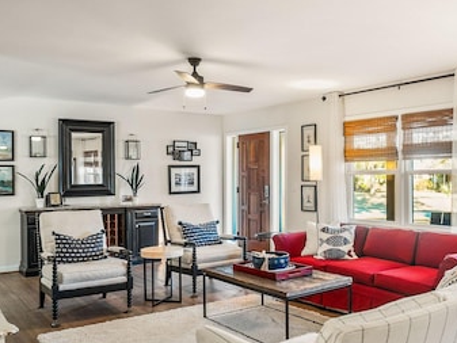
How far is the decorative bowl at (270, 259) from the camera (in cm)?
439.5
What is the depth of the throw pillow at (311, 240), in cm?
566.8
